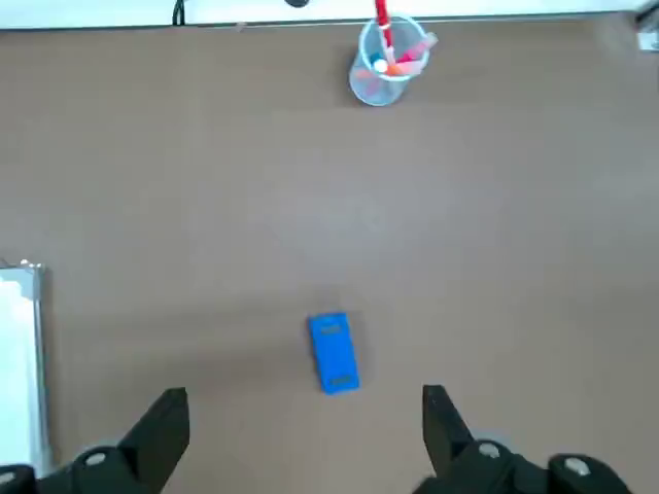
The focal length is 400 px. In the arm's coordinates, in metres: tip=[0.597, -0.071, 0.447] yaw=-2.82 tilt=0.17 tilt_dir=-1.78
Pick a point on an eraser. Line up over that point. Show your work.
Eraser: pixel (332, 353)
Where the gripper would land: (300, 295)
Error right in the picture ~ 0.042 m
Error up in the picture ~ -0.078 m
Picture right, in the arm's axes = (cos(yaw), sin(yaw)) = (cos(-2.82), sin(-2.82)) = (-0.949, -0.316)
Picture up, in the arm's axes = (-sin(yaw), cos(yaw)) = (0.316, -0.949)
Move = error right * picture right + error up * picture up = 0.042 * (-0.949, -0.316) + (-0.078) * (0.316, -0.949) = (-0.065, 0.061) m
Goal = tip + move = (0.597, -0.071) + (-0.065, 0.061) = (0.532, -0.010) m
Distance to move = sqrt((-0.065)**2 + 0.061**2) = 0.089 m
Already lined up (within 0.02 m)? 0.089 >= 0.02, so no
